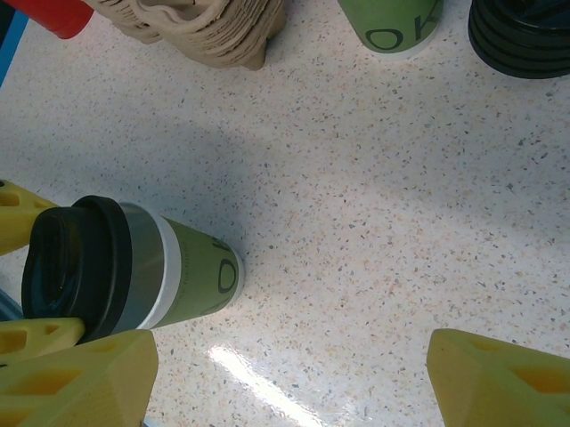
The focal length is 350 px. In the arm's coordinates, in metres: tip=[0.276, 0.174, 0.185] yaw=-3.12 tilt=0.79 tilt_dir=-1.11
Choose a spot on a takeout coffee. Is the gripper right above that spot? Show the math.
Takeout coffee: pixel (191, 272)
Where the gripper would land: (388, 317)
Offset right in the image ≈ -0.105 m
Offset up in the image ≈ 0.030 m
Image right, in the arm's axes = (cos(yaw), sin(yaw)) = (cos(-3.12), sin(-3.12)) = (-1.000, -0.022)
Image up, in the arm's axes = (-sin(yaw), cos(yaw)) = (0.022, -1.000)
Move = offset right · image right + offset up · image up = -0.105 · (-1.000, -0.022) + 0.030 · (0.022, -1.000) = (0.106, -0.028) m
New position = tip + move = (0.276, 0.174) + (0.106, -0.028) = (0.382, 0.146) m
Length of the move = √(0.106² + (-0.028)²) = 0.110 m
Lined up (within 0.02 m)? 0.110 ≥ 0.02, so no
